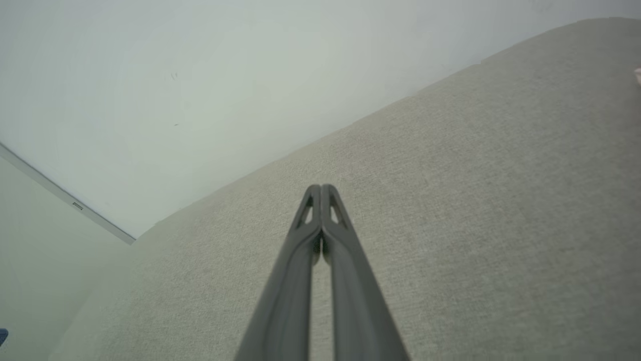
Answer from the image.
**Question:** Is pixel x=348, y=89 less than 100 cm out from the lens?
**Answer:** Yes.

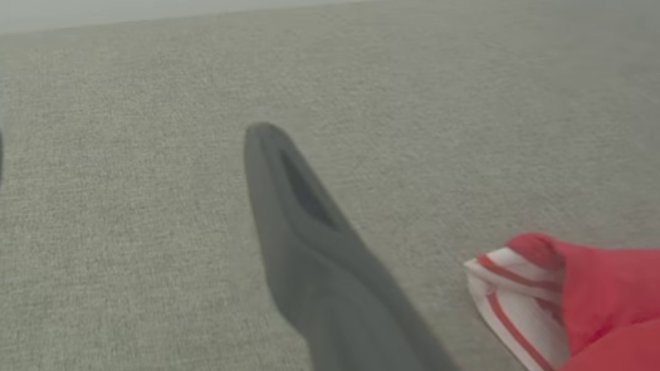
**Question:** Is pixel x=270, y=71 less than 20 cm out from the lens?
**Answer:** No.

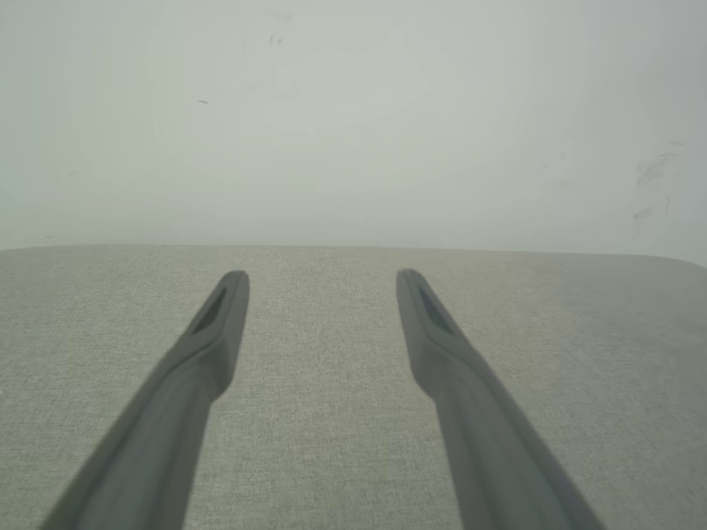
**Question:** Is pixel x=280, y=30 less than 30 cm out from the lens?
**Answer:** No.

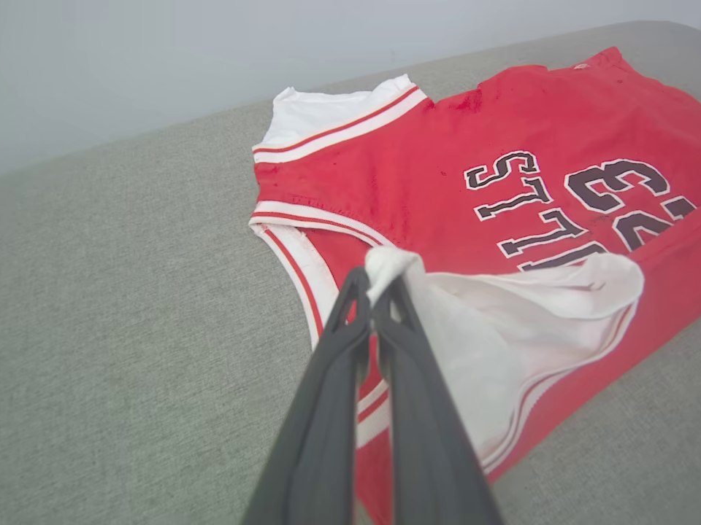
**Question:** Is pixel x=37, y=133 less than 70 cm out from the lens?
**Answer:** Yes.

